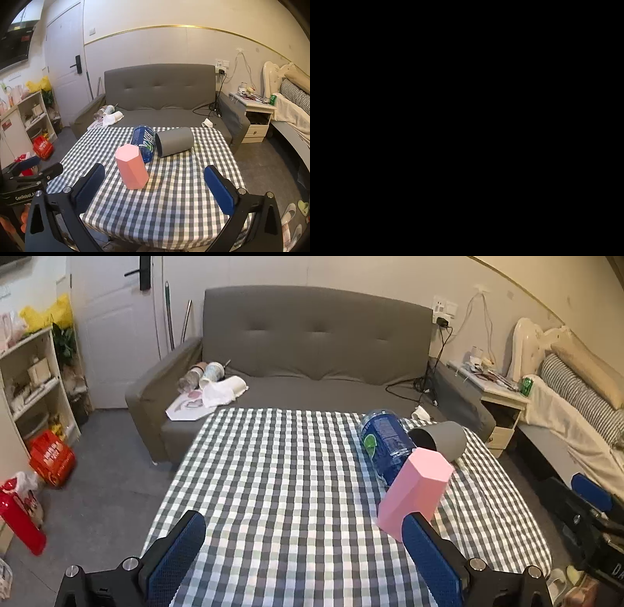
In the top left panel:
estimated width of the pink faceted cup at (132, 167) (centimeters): 5.6
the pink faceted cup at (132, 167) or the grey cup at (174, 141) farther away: grey cup
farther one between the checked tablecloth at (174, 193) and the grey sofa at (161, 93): grey sofa
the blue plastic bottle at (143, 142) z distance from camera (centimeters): 30.5
